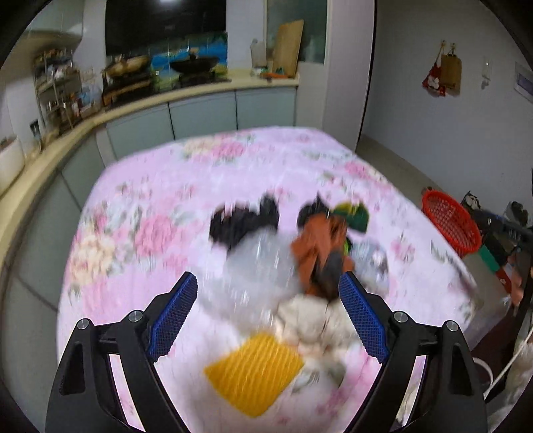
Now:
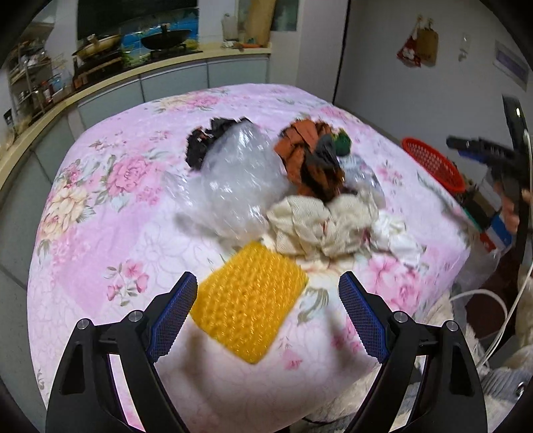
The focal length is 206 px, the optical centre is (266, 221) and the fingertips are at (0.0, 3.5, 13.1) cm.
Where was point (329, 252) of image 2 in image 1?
[326, 344]
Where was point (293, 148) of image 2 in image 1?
[307, 251]
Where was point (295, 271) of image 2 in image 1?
[295, 356]
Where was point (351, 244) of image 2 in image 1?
[347, 337]
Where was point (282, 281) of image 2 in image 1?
[283, 365]
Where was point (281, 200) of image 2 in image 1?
[291, 298]
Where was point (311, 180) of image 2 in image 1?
[319, 282]
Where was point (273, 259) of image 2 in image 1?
[279, 346]
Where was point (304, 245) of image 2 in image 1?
[306, 336]
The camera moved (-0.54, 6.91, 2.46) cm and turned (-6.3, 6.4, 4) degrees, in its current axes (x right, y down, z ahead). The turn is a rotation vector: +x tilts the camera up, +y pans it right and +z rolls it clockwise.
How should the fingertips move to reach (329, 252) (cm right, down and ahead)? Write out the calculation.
Match in image 1: (326, 344)
Lens distortion: too large to triangulate
Depth ≈ 15.9 cm
Right of the camera ≈ 5.1 cm
Down from the camera ≈ 2.5 cm
From the fingertips = (right, down, depth) - fingertips = (5.1, 2.5, 15.9) - (0.0, 3.5, 13.1) = (5.1, -1.0, 2.8) cm
Between the fingers? no
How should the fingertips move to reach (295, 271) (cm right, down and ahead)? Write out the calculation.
Match in image 1: (295, 356)
Lens distortion: too large to triangulate
Depth ≈ 14.8 cm
Right of the camera ≈ 2.2 cm
Down from the camera ≈ 3.7 cm
From the fingertips = (right, down, depth) - fingertips = (2.2, 3.7, 14.8) - (0.0, 3.5, 13.1) = (2.2, 0.2, 1.7) cm
Between the fingers? no
